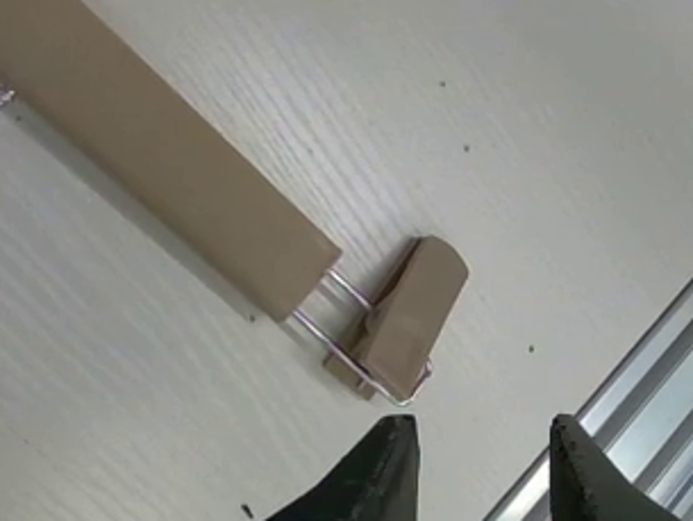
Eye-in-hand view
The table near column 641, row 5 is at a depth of 33.8 cm.
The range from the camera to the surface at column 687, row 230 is 35.0 cm.
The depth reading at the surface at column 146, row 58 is 26.2 cm.
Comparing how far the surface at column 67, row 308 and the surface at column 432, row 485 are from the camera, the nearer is the surface at column 67, row 308.
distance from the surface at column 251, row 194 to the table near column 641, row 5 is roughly 17.9 cm
